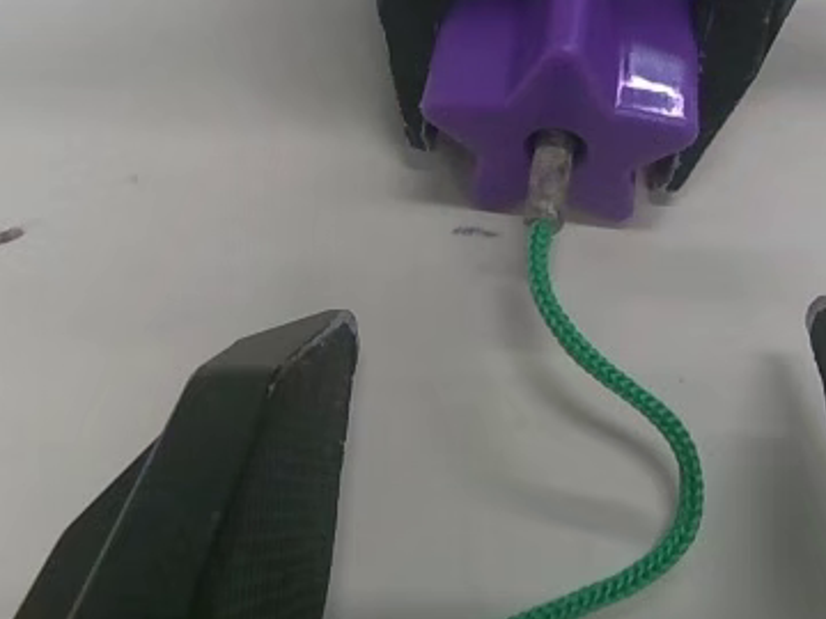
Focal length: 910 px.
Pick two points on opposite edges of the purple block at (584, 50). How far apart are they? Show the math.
True size ≈ 3.2 cm
Edge pixels: (438, 36), (698, 61)
Apparent size = √((698 − 438)² + (61 − 36)²) = 261 px
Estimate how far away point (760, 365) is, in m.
0.110
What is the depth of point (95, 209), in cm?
11.8
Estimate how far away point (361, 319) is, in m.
0.111
